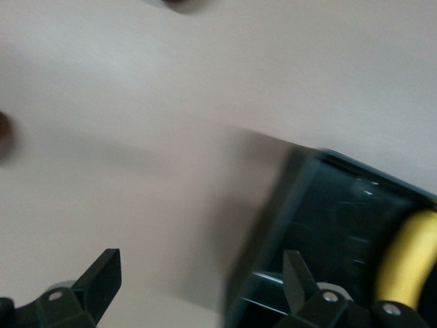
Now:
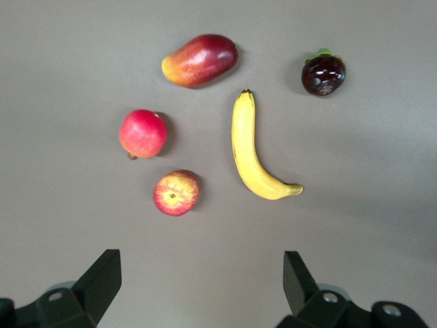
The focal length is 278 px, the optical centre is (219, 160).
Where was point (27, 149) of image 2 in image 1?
out of view
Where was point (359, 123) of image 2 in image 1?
[231, 56]
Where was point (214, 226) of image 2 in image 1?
[33, 192]
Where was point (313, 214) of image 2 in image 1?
[169, 181]
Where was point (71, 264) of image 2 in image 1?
out of view
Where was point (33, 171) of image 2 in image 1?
out of view
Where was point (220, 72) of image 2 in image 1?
out of view
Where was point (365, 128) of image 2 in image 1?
[238, 64]
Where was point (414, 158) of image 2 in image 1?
[298, 110]
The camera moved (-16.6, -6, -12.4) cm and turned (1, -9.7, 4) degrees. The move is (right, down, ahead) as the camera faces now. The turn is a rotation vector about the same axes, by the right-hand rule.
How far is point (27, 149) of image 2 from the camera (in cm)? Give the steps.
Same point in image 1: out of view, so can't triangulate
Depth by eye ~ 54.8 cm
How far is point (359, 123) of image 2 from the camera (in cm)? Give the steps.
Same point in image 1: (231, 56)
Lens distortion: small
Without the rotation = (231, 56) rotated by (-1, 9.7, -4) degrees = (271, 57)
Parallax in x = 271 - 359 = -88 px
Pixels from centre = 271 - 219 = 52 px
Depth = (focal length * move right - pixels from centre * move ahead) / parallax = (278 * (-16.6) - 52 * (-12.4)) / (-88) = (-4614.8 - (-644.8)) / (-88) = -3970 / (-88) = 45.1 cm
